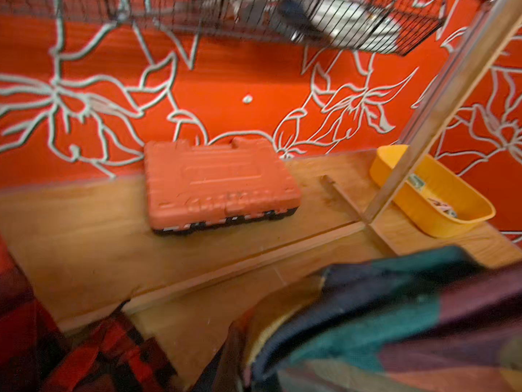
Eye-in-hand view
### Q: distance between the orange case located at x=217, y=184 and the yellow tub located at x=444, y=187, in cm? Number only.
56.0

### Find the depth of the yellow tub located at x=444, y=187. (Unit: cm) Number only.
59.6

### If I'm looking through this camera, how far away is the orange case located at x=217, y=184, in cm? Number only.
42.3

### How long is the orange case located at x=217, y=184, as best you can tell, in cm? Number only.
26.3

